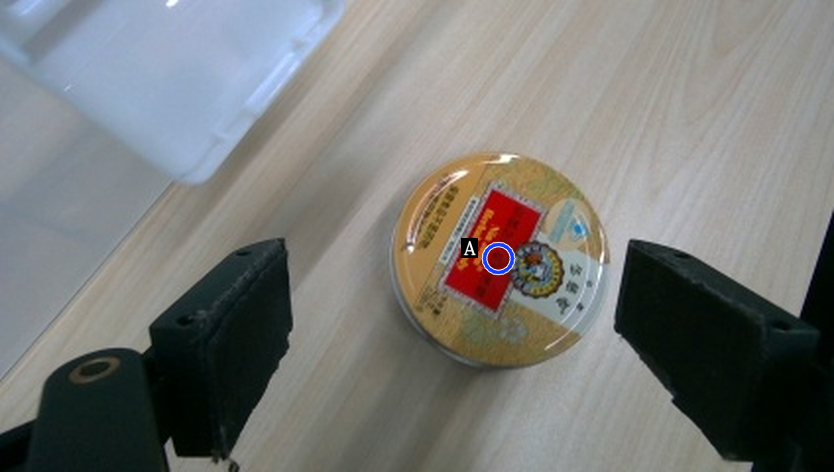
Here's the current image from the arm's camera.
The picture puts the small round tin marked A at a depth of 0.14 m.
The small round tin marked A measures 0.07 m across.
